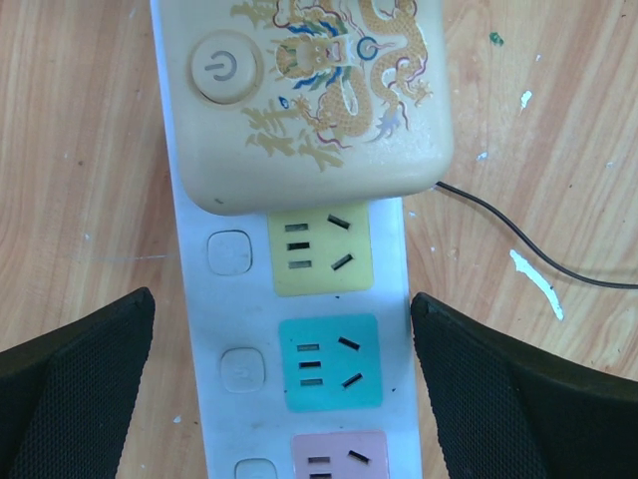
- Suppose scene points in front of the lens get negative z values. Which object's z is the minimum of the two, the white plastic power strip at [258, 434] or the cream cube adapter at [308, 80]?
- The white plastic power strip.
- If you pan a magnifier upward starting at the photo's bottom edge, which of the cream cube adapter or the white plastic power strip does it pass over first?
- The white plastic power strip.
- A gripper starting at the camera moves straight at a fixed speed. Which of the cream cube adapter or the white plastic power strip takes less time to reach?
- The cream cube adapter.
- With scissors working up from the picture's bottom, which of the white plastic power strip or the cream cube adapter do they reach first?
- The white plastic power strip.
